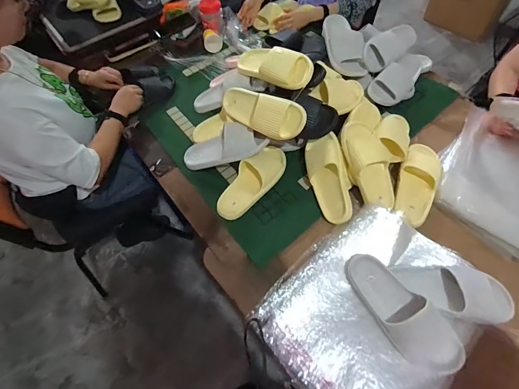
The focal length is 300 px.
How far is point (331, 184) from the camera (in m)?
0.774
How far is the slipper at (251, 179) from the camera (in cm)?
84.6
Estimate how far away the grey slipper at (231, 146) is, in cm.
84.8
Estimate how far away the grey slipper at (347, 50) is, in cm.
103.4
